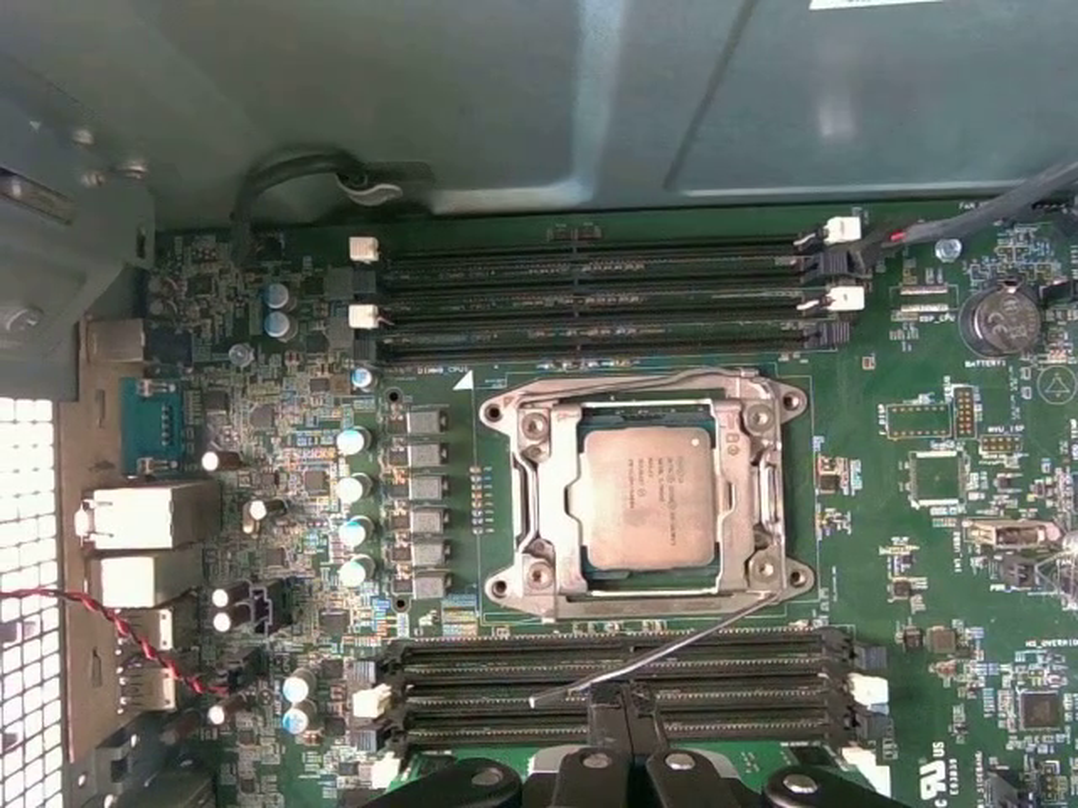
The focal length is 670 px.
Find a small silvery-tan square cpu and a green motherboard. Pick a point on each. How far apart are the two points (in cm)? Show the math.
Small silvery-tan square cpu: at (639, 499), depth ≈ 20.3 cm
Green motherboard: at (944, 558), depth ≈ 20.9 cm
Difference in the image plane ≈ 9.9 cm
Depth difference = 20.9 - 20.3 = 0.6 cm
Total distance = √(difference in the image plane² + depth difference²) = √(9.9² + 0.6²) = 9.9 cm
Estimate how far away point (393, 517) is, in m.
0.212
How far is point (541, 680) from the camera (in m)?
0.207
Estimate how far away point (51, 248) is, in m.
0.147
